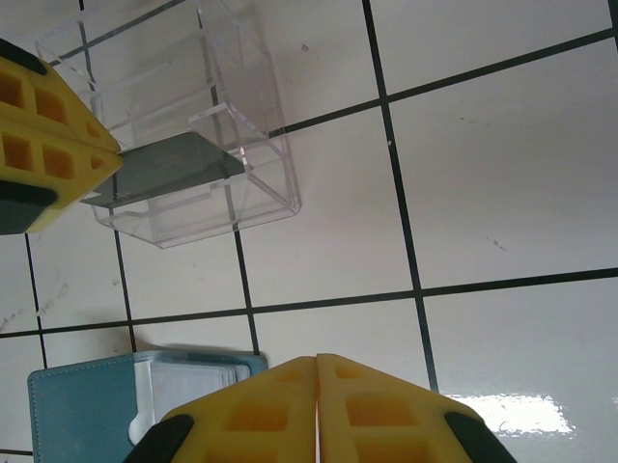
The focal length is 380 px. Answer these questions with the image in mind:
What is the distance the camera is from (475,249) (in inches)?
7.15

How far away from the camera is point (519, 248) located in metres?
0.175

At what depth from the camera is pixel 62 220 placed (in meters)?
0.291

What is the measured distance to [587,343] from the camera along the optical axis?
0.545ft

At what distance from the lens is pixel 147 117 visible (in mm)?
254

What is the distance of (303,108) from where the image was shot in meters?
0.212

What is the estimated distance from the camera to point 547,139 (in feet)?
0.553

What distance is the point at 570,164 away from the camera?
0.166 metres

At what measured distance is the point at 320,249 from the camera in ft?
0.694

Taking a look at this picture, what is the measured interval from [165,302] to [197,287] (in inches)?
1.15

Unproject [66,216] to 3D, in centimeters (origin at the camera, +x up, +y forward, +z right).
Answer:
(1.5, 28.9, -18.5)

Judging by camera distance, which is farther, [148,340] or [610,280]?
[148,340]

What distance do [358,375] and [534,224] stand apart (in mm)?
137

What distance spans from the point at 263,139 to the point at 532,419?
198 millimetres

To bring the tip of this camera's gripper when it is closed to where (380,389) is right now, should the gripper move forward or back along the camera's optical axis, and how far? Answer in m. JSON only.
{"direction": "back", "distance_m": 0.022}

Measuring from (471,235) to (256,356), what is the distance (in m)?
0.138

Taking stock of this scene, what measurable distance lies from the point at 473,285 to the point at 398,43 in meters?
0.126

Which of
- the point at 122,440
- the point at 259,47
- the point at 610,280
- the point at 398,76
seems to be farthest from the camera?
the point at 122,440

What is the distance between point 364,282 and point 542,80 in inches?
4.91

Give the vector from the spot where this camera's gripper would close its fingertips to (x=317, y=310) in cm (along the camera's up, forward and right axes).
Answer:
(-0.7, 12.1, 0.3)

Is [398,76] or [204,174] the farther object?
[398,76]

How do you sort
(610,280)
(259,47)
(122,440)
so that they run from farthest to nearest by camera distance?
1. (122,440)
2. (259,47)
3. (610,280)

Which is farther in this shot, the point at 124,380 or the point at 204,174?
the point at 124,380

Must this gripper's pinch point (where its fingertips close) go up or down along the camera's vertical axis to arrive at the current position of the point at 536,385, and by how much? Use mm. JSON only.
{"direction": "down", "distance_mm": 35}

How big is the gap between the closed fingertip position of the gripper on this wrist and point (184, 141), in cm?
10.0

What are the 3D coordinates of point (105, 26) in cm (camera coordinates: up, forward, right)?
(14.7, 26.5, -14.2)

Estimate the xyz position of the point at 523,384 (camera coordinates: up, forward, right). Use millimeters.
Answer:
(-69, 176, 100)
